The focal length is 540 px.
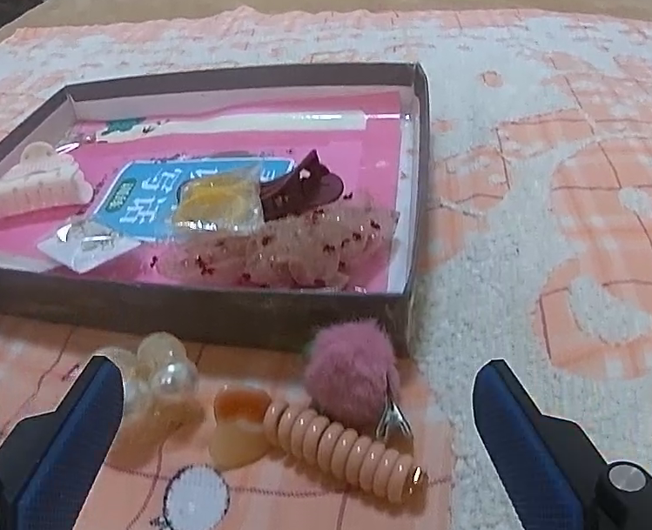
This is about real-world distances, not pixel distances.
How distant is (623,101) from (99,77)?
19.92 inches

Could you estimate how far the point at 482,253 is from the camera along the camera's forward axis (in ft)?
0.854

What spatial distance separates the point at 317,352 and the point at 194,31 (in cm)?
52.2

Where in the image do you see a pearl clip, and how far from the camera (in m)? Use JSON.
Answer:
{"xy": [155, 379], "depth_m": 0.191}

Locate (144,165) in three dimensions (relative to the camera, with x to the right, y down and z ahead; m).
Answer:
(-0.127, -0.069, 0.355)

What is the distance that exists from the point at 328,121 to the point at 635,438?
0.957ft

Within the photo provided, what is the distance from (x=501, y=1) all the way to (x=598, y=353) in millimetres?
574

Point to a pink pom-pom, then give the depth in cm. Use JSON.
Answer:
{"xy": [350, 365], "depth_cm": 18.5}

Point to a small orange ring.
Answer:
(237, 426)

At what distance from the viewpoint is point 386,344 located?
0.193 meters

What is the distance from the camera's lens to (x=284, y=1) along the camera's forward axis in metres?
0.673

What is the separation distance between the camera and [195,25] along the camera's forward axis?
604mm

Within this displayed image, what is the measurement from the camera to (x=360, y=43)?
48.5 centimetres

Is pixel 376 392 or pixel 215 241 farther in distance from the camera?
pixel 215 241

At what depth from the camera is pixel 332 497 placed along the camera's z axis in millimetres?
175

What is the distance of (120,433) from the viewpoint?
200 millimetres

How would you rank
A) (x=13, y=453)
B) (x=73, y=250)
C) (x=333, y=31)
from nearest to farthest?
(x=13, y=453), (x=73, y=250), (x=333, y=31)

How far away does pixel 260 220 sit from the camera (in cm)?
24.5

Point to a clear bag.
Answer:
(217, 201)

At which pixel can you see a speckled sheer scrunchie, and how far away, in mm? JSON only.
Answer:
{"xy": [295, 248], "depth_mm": 217}

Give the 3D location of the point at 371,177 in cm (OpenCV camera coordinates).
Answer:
(2.8, -5.3, 32.2)

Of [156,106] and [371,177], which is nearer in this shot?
[371,177]

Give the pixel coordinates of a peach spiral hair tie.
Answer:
[346,452]
